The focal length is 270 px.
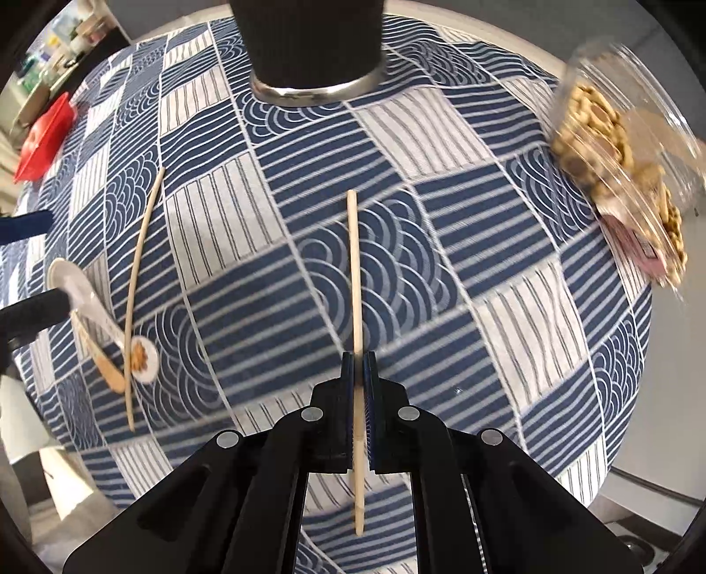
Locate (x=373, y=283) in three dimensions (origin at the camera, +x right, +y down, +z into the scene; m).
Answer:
(0.012, -0.005, 0.150)

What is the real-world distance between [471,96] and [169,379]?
12.53 inches

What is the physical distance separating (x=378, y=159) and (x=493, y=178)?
0.263ft

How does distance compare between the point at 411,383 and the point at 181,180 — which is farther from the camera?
the point at 181,180

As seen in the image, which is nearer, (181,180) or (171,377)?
(171,377)

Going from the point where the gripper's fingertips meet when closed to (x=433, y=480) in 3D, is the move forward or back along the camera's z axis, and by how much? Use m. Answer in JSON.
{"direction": "back", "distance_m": 0.077}

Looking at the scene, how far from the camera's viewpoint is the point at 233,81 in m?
0.183

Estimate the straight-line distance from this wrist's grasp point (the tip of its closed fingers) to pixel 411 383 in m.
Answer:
0.037

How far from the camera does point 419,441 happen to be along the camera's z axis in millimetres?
67

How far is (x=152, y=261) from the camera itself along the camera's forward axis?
6.22 inches

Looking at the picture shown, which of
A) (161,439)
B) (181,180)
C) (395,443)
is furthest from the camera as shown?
(181,180)

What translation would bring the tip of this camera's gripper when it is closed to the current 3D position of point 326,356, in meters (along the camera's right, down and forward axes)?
(-0.015, -0.001, 0.016)

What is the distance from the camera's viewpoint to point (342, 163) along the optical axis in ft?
0.532

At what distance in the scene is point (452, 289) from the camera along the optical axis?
14.8cm

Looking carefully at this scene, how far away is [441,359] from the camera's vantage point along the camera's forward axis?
142 millimetres

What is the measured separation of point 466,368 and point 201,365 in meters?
0.158

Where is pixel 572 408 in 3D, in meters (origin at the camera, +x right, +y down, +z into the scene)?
(0.157, 0.082, 0.132)

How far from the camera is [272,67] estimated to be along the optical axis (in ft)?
0.444

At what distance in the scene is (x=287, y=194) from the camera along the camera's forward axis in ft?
0.525

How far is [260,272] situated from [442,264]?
0.106 m

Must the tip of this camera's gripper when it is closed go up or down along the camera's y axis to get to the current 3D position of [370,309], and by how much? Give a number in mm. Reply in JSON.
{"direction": "up", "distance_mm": 27}

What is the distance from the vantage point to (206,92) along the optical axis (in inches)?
7.22

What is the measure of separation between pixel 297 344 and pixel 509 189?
0.564ft

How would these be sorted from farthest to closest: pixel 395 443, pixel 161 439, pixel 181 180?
pixel 181 180 → pixel 161 439 → pixel 395 443

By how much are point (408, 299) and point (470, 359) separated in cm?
5.0

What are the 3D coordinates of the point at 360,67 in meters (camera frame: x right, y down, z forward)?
(0.006, -0.162, 0.146)

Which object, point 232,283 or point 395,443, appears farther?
point 232,283
